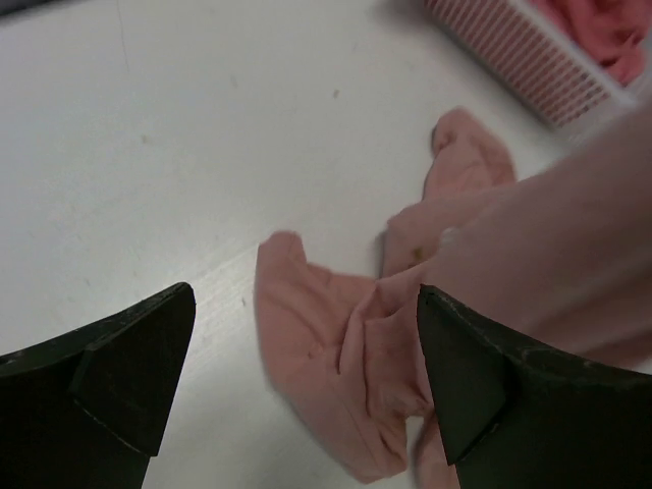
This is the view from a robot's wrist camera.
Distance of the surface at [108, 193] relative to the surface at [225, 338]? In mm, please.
Approx. 164 mm.

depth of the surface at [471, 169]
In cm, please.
Approx. 43.8 cm.

